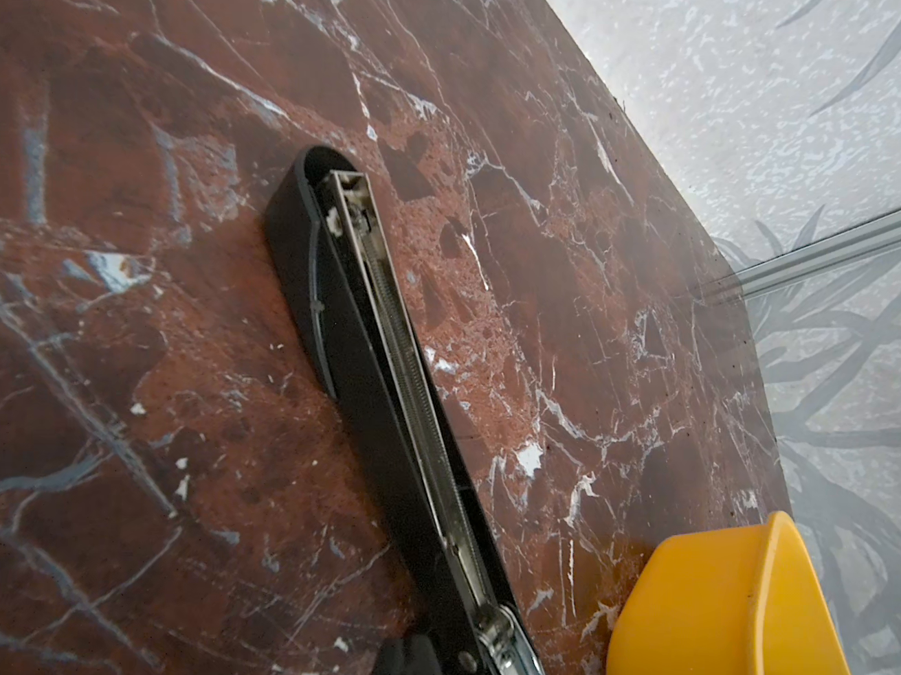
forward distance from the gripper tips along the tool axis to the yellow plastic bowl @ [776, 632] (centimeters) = 12.8
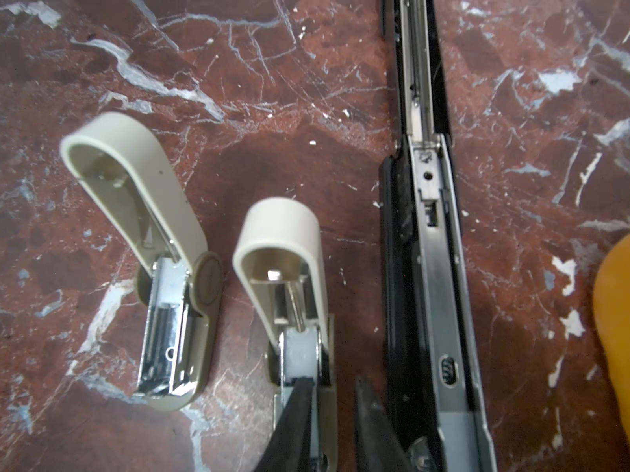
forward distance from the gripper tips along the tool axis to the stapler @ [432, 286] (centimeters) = 2.1
